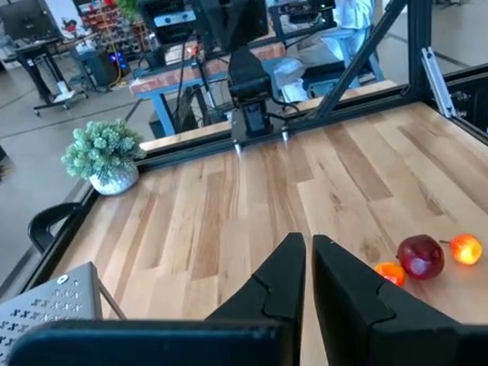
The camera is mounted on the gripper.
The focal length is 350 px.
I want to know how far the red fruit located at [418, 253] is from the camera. 35.8 cm
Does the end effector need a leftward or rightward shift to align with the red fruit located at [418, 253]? right
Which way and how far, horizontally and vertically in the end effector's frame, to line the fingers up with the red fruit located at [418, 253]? 13.8 cm to the right, 12.3 cm down
